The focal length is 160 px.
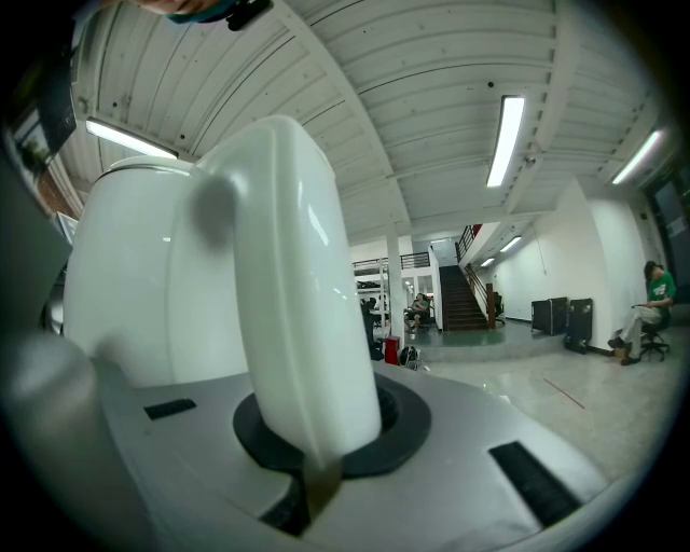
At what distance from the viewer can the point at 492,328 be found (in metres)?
2.928

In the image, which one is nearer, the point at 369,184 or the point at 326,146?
the point at 326,146

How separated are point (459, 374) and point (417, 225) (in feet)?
8.001

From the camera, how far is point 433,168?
1.455 m

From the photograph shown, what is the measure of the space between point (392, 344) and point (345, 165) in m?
2.474

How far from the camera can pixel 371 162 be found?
61.65 inches

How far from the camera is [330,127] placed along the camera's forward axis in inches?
45.45

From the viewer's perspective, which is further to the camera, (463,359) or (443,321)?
(443,321)

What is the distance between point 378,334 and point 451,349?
124.4cm

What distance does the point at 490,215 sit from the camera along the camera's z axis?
2.099m

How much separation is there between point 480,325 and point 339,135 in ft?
14.613

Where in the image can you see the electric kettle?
[141, 281]

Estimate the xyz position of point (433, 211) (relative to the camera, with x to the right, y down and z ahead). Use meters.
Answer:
(1.494, -1.108, 2.446)

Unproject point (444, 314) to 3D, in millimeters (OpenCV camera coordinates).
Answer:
(2418, 905, 3562)

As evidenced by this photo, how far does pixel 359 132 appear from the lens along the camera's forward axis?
1.203 metres

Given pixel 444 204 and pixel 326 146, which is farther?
pixel 444 204

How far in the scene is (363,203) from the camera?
2.320 meters

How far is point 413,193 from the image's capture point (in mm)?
2048
